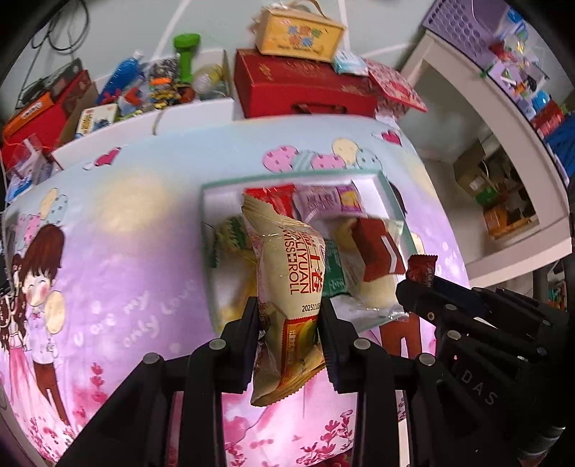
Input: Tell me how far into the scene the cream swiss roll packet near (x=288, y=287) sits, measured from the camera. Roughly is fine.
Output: It's 0.09 m away.
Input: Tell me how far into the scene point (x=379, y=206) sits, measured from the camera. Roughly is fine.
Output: It's 0.34 m away.
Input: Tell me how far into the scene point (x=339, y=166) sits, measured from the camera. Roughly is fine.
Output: It's 0.35 m away.
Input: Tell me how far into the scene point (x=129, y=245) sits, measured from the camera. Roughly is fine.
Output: It's 0.24 m away.
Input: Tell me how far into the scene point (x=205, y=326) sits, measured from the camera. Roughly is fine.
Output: It's 0.24 m away.
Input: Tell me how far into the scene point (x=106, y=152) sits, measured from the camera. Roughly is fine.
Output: It's 0.28 m away.
